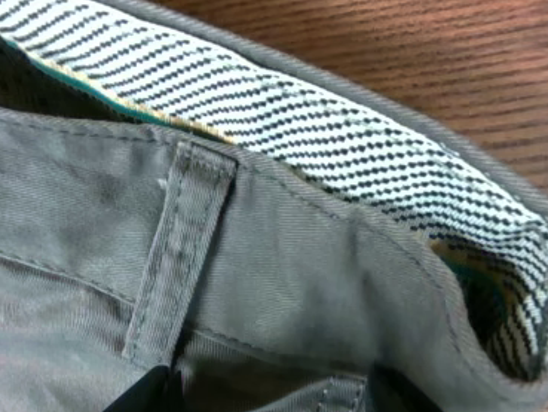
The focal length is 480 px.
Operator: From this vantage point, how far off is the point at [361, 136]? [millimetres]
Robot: roughly 96 mm
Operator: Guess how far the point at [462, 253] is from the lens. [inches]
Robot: roughly 4 in
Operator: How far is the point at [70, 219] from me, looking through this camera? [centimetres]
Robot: roughly 12 cm
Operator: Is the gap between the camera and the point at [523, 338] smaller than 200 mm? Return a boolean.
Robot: true
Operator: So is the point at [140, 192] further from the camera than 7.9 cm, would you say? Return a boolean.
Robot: true
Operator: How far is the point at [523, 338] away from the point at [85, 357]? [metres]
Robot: roughly 0.11 m
